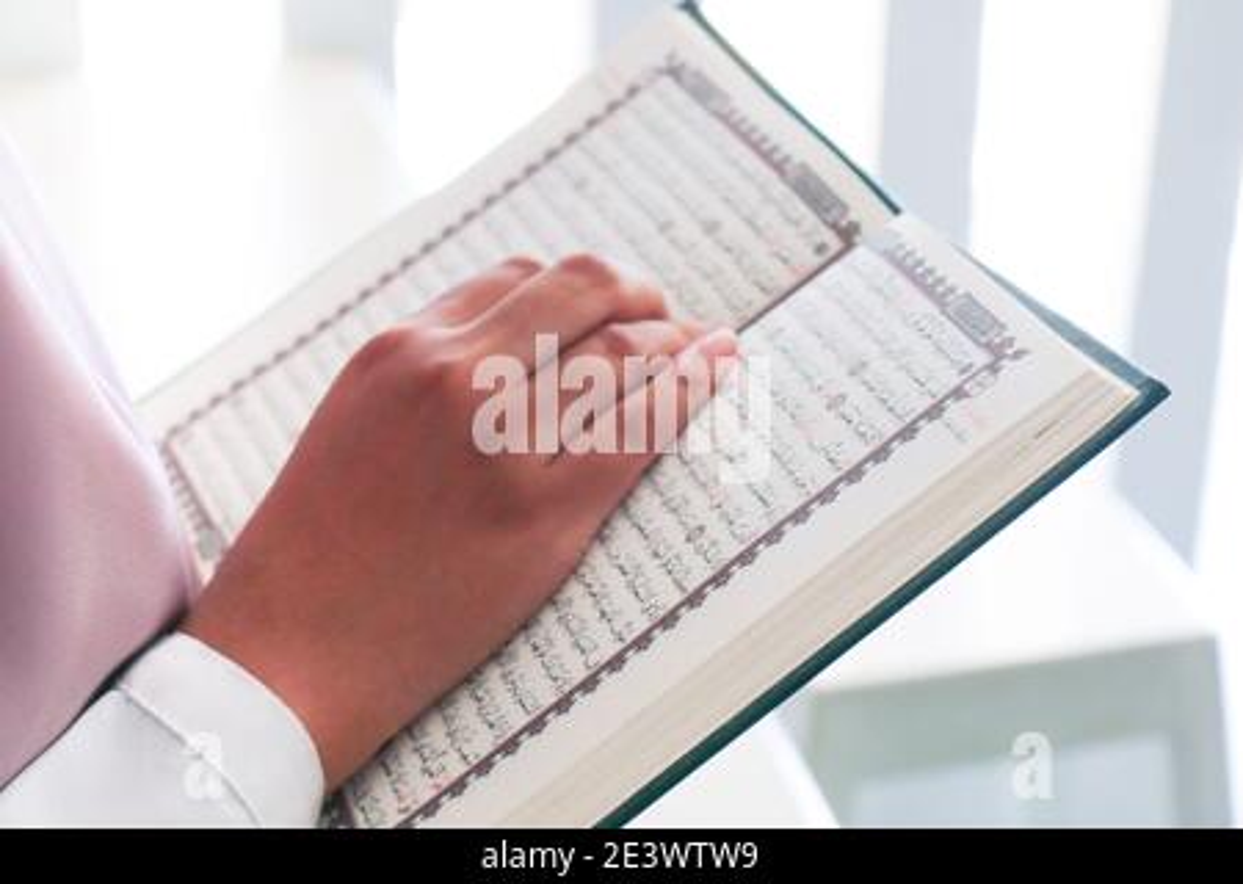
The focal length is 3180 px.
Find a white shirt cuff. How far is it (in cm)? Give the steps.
Position in the image: (230, 730)
Endpoints: (150, 650), (316, 813)
Apparent size = √((316 - 150)² + (813 - 650)²) = 233 px
Real size ≈ 6.5 cm
Distance from the camera = focal length · real size / apparent size = 3180 · 6.5 / 233 = 88.7 cm
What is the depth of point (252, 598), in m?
0.92
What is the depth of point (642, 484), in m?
0.93
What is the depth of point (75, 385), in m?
0.91
